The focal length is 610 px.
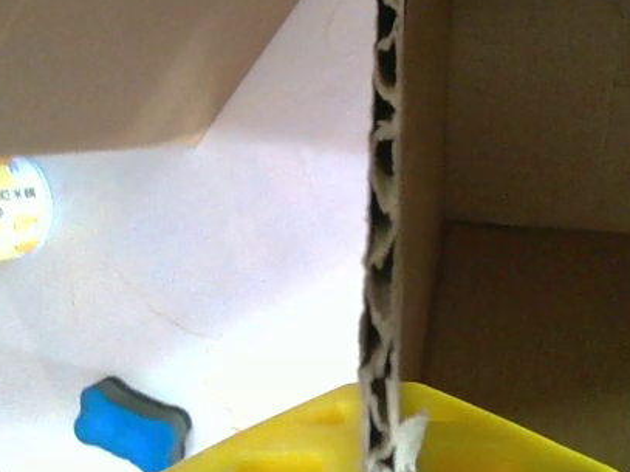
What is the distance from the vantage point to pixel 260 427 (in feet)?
0.261

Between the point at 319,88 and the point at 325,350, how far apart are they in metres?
0.146

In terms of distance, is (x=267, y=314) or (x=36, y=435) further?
(x=36, y=435)

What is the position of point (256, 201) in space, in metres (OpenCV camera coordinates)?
(-0.033, -0.020, 0.352)

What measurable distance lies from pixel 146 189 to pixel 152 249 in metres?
0.037

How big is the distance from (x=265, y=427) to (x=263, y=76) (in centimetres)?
28.3

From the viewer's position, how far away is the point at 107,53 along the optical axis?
0.779 ft

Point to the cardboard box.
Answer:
(619, 99)

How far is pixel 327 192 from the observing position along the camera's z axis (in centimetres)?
33.4

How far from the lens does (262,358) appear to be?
0.367 meters

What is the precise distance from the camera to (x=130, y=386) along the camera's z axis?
40.8 centimetres

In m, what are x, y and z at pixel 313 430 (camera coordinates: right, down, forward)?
(0.000, 0.024, 0.078)

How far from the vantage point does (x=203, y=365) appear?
0.384 meters

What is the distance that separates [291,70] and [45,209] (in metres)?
0.191

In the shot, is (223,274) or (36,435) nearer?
(223,274)

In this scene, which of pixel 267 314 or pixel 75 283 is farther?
pixel 75 283

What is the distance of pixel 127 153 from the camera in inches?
15.02

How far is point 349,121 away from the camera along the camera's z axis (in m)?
0.323
